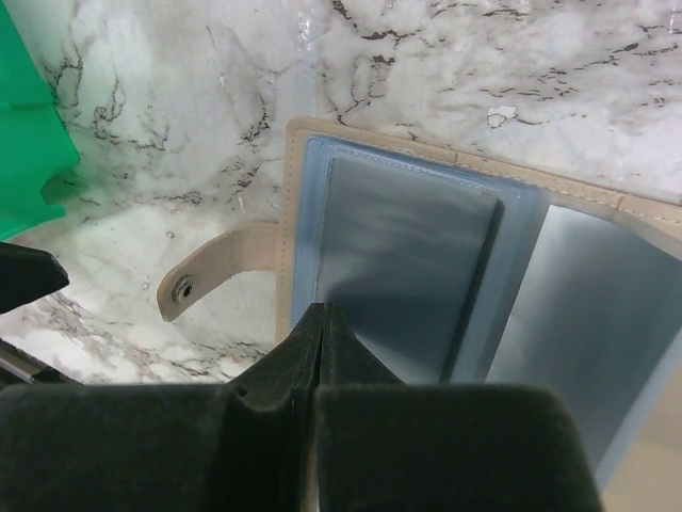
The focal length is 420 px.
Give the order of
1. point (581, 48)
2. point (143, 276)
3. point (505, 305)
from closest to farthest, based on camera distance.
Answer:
point (581, 48)
point (505, 305)
point (143, 276)

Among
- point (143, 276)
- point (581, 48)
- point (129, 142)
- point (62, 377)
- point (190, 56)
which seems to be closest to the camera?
point (581, 48)

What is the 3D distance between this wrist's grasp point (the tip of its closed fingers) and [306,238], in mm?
28

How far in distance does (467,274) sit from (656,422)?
6.9 cm

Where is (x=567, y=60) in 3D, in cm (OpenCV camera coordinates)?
(5.5, -4.9, 10.2)

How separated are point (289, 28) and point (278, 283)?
0.304 feet

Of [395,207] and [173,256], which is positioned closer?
[395,207]

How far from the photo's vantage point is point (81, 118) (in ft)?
0.65

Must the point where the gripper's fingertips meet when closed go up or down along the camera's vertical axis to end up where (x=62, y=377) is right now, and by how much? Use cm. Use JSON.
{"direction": "down", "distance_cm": 7.5}

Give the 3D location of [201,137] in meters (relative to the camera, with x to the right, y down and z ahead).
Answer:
(-0.057, -0.049, 0.167)

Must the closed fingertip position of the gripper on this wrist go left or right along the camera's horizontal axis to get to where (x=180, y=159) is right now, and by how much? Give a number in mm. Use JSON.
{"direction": "left", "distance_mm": 63}

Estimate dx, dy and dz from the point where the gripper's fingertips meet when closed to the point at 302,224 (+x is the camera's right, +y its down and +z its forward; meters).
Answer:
(-0.009, -0.032, 0.000)

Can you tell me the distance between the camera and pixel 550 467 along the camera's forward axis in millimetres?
30

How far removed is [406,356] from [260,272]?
0.237 feet

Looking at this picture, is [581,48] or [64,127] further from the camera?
[64,127]

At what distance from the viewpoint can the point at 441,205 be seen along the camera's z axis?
0.12 meters

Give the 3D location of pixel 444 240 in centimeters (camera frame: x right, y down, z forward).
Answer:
(3.0, -0.5, 12.4)

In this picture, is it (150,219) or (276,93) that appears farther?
(150,219)

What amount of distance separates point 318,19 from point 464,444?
0.429ft

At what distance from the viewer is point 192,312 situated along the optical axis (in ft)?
0.70

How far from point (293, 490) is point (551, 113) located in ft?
0.34

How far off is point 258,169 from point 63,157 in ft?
0.38

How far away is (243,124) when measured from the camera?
0.508 ft

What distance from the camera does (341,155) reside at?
0.436 ft

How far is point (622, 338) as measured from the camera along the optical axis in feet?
0.34

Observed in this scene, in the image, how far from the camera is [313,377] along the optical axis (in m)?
0.09

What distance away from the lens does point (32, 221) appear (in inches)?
7.51
